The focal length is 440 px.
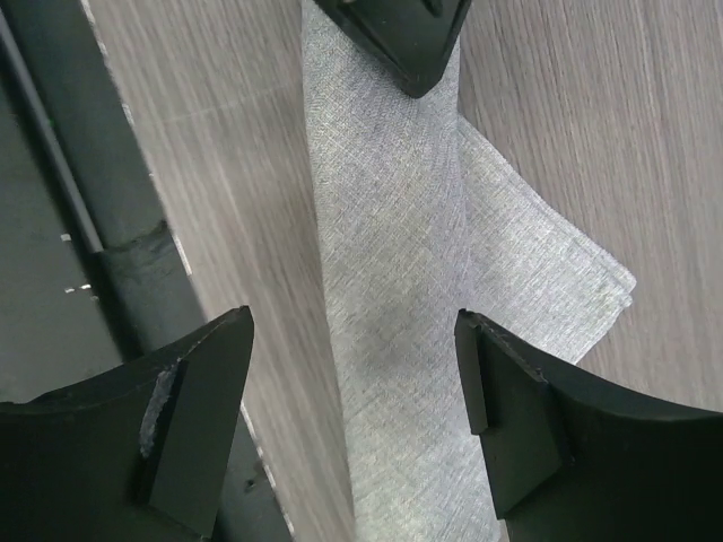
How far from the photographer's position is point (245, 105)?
184 millimetres

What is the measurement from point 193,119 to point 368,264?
9.5 centimetres

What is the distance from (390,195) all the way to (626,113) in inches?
4.71

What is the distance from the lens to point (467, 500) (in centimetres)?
18.8

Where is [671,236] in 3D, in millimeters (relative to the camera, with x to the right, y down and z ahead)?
(149, -16, 212)

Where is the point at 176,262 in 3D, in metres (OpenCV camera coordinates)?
(-0.086, -0.004, 0.203)

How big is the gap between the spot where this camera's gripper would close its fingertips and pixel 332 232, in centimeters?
4.5

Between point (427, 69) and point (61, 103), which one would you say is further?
point (61, 103)

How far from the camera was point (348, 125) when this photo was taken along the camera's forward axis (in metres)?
0.168

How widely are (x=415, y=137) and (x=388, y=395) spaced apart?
0.104 m

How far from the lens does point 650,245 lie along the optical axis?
212mm

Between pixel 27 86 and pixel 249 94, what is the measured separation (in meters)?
0.093

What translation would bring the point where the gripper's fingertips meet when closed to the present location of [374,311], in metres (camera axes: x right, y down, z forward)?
(0.007, -0.002, 0.030)

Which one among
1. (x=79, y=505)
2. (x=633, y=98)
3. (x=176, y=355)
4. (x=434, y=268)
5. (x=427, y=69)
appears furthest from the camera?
(x=633, y=98)

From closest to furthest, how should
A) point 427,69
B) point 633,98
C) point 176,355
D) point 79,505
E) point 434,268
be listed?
point 79,505
point 176,355
point 427,69
point 434,268
point 633,98

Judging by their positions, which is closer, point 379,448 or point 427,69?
point 427,69

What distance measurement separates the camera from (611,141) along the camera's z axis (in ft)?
0.659

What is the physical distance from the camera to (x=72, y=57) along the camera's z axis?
18.0 centimetres

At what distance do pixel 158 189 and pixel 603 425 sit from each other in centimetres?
18.3

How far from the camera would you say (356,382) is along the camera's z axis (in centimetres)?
18.5

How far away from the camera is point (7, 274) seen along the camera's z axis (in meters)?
0.186

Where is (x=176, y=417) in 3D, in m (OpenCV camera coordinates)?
(-0.038, 0.030, 0.090)

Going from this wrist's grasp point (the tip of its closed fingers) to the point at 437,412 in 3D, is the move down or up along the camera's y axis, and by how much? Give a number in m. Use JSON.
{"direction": "down", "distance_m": 0.041}

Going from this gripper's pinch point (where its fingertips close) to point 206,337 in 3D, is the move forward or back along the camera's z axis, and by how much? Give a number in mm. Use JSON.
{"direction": "back", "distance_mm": 36}

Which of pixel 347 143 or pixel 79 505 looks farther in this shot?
pixel 347 143

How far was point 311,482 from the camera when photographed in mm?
220

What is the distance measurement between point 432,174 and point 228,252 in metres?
0.094
